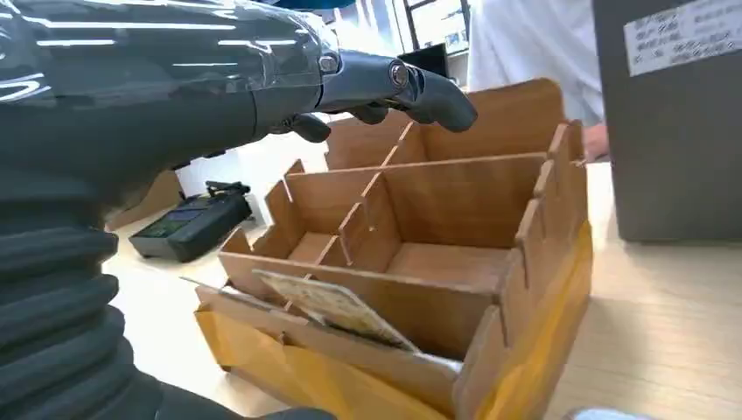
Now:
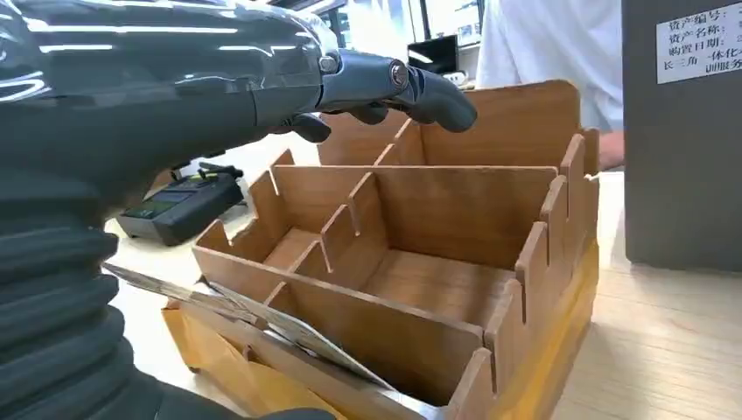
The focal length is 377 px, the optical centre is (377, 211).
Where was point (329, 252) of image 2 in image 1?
[347, 246]
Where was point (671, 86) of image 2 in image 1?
[643, 77]
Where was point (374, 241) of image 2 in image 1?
[386, 236]
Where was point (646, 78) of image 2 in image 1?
[620, 71]
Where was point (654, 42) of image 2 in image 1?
[623, 40]
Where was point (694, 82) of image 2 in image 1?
[663, 72]
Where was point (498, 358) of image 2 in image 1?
[506, 315]
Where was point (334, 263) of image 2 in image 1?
[353, 256]
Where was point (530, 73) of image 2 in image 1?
[518, 75]
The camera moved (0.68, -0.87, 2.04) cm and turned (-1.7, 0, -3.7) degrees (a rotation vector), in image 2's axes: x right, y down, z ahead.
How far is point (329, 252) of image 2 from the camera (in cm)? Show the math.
Same point in image 1: (347, 246)
Lens distortion: small
Without the rotation = (347, 246) rotated by (1.7, 0, 3.7) degrees = (345, 233)
Disparity in y = 233 - 252 = -19 px
Pixels from centre = 233 - 211 = 22 px
Depth = (focal length · move down - pixels from centre · move ahead) / disparity = (377 · (-0.87) - 22 · 2.04) / (-19) = (-327.99 - 44.88) / (-19) = -372.87 / (-19) = 19.6 cm
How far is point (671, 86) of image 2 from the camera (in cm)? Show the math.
Same point in image 1: (643, 77)
Lens distortion: small
Without the rotation = (643, 77) rotated by (1.7, 0, 3.7) degrees = (654, 82)
Disparity in x = 654 - 671 = -17 px
Pixels from centre = 654 - 377 = 277 px
Depth = (focal length · move right - pixels from centre · move ahead) / disparity = (377 · 0.68 - 277 · 2.04) / (-17) = (256.36 - 565.08) / (-17) = -308.72 / (-17) = 18.2 cm
